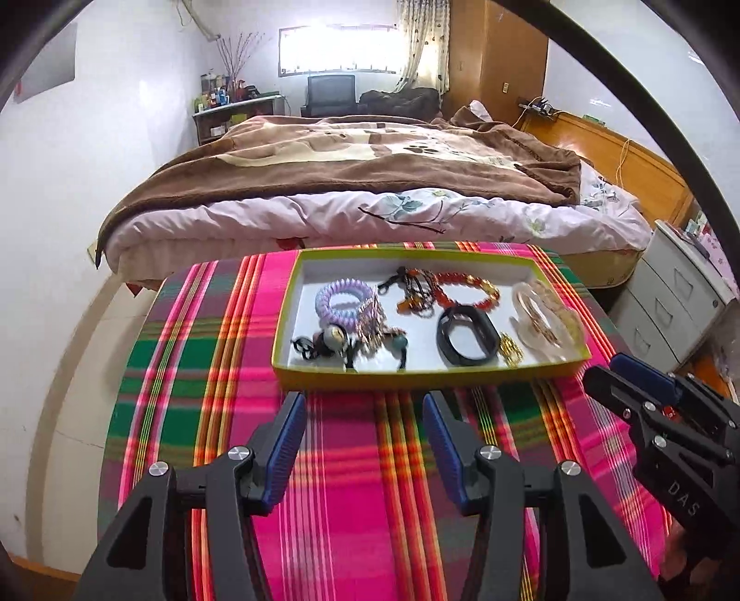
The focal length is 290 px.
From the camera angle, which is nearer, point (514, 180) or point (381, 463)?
point (381, 463)

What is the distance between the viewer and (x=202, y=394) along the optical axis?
0.680ft

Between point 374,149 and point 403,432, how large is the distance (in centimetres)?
97.4

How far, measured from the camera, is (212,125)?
68.50 inches

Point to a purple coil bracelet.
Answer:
(342, 303)

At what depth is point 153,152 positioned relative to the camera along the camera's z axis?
119.7cm

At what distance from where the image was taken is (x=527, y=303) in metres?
0.250

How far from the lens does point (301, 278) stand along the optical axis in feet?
0.962

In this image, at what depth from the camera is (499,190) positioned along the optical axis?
2.308 feet

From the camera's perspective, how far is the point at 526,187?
768 millimetres

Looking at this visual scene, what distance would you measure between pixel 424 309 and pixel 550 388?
14.7cm

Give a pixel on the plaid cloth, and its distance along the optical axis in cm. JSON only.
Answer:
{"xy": [352, 485], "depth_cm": 16.9}

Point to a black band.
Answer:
[466, 340]

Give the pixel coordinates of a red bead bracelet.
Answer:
[466,288]

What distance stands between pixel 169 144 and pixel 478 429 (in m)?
2.311

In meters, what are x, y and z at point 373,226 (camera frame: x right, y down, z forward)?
(0.014, -0.203, 0.574)

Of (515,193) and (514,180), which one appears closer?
(515,193)

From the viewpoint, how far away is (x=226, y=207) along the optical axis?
537 mm

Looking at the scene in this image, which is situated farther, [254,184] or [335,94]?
[335,94]

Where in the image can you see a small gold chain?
[508, 349]

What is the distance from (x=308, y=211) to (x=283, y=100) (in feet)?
7.146

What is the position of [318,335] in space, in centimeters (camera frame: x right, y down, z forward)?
(-3.9, 1.0, 22.6)

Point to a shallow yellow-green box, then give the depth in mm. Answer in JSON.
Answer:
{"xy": [416, 376], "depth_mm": 197}
